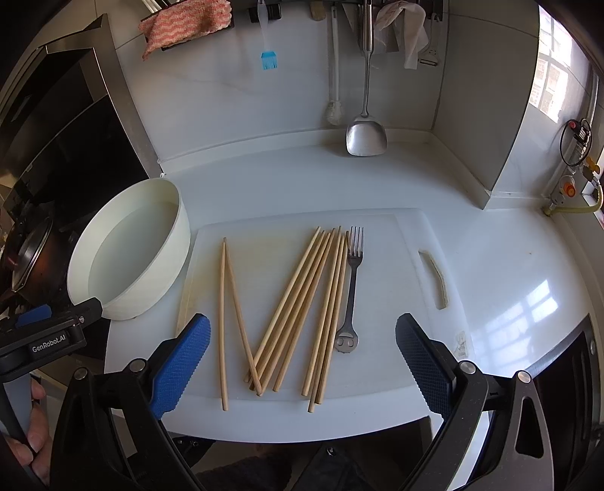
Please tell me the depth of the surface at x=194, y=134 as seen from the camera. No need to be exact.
About 46 cm
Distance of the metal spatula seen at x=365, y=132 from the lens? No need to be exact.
About 43 cm
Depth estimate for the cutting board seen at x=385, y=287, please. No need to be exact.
About 29 cm
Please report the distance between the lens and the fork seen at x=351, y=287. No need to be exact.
About 29 cm
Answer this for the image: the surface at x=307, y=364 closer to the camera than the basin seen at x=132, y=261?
Yes
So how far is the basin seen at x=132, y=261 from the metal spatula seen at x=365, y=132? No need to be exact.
About 52 cm
